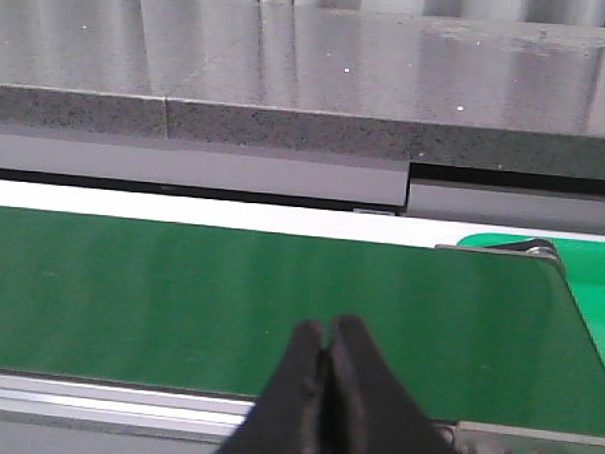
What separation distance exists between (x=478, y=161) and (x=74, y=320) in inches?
14.24

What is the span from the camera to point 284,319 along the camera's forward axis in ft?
1.09

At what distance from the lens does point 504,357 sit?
0.31 m

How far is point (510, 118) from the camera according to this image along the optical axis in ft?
1.85

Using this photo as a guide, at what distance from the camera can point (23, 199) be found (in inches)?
23.07

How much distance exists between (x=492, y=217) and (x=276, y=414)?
539 millimetres

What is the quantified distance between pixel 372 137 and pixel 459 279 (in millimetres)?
216

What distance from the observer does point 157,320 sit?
1.071 feet

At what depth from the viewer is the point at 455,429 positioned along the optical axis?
269 mm

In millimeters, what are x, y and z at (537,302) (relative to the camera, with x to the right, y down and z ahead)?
(128, 40, 354)

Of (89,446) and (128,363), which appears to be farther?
(89,446)

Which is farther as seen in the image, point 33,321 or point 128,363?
point 33,321

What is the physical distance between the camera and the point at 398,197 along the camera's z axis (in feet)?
1.95

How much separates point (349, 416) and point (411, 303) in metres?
0.27

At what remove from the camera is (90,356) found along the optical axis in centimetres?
30.0

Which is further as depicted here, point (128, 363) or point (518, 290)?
point (518, 290)

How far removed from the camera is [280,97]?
588mm

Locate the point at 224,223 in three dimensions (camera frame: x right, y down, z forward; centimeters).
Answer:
(-6.7, -0.3, 56.7)

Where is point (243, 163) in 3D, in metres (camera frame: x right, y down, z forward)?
(-0.054, -0.058, 0.596)

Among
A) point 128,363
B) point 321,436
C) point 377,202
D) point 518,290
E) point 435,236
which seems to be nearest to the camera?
point 321,436

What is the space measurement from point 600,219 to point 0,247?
1.571 ft

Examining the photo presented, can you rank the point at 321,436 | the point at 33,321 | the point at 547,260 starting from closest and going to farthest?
the point at 321,436
the point at 33,321
the point at 547,260

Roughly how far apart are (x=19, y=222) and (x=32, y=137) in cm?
22.4
